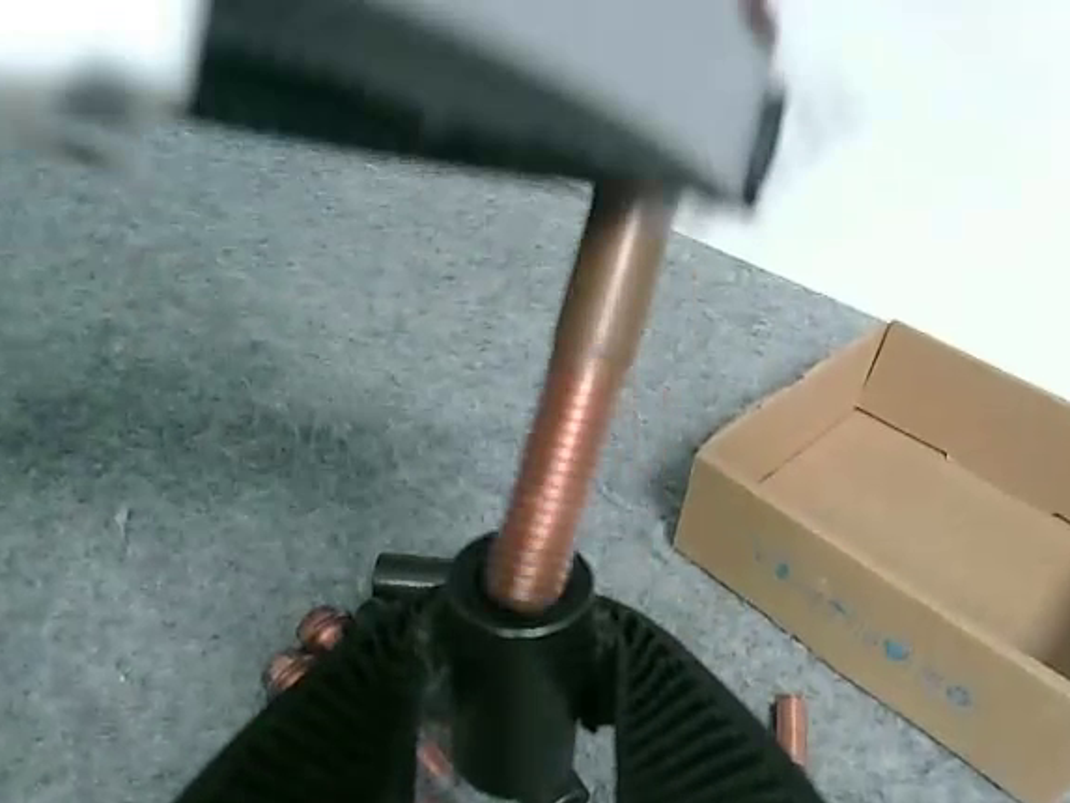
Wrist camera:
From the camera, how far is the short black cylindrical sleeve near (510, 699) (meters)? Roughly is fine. ~0.11 meters
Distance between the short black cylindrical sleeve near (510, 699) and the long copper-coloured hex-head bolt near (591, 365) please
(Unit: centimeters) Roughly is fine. ~5 centimeters
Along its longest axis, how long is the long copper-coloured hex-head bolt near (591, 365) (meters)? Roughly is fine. ~0.05 meters
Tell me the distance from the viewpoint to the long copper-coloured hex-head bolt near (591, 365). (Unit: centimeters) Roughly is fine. ~10 centimeters
